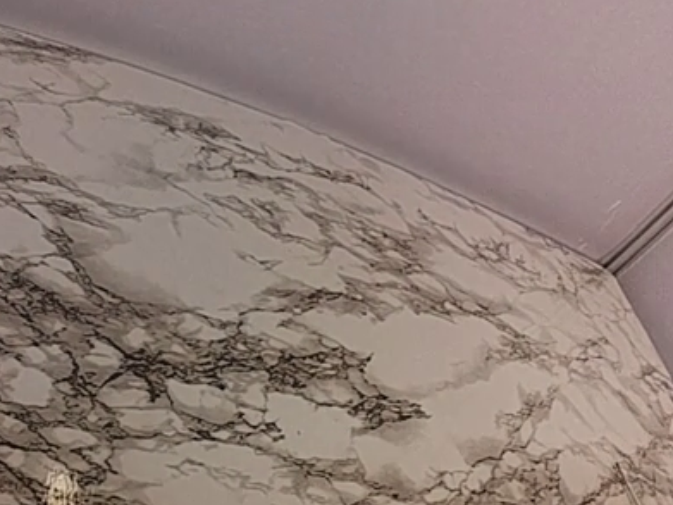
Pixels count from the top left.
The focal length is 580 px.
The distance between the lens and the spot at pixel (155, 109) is 456 millimetres.
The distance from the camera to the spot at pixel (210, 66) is 542 millimetres.
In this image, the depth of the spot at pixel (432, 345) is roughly 443 millimetres.
